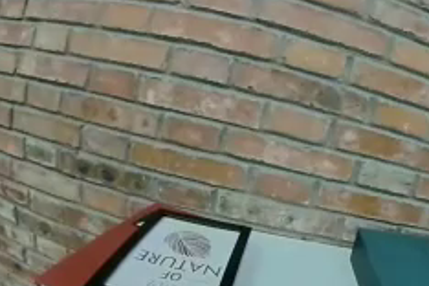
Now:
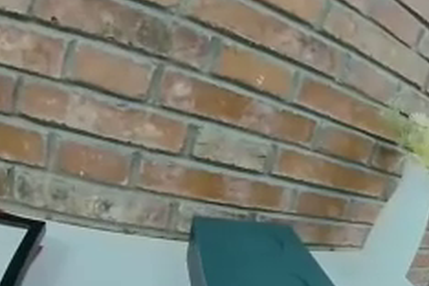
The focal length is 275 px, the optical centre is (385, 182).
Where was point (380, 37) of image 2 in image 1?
out of view
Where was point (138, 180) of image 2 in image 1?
[317, 201]
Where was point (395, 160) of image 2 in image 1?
out of view
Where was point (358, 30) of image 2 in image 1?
out of view
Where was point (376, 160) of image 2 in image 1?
out of view
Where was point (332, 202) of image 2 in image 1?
out of view
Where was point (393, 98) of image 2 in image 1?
out of view
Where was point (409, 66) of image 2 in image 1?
out of view
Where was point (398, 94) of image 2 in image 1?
out of view
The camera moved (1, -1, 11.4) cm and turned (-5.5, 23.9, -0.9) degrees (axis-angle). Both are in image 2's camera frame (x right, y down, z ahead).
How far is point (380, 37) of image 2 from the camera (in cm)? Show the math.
In image 1: out of view, so can't triangulate
Estimated depth ≈ 44.3 cm
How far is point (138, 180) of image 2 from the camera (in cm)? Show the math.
In image 1: (317, 201)
Lens distortion: too large to triangulate
Estimated depth ≈ 30.7 cm
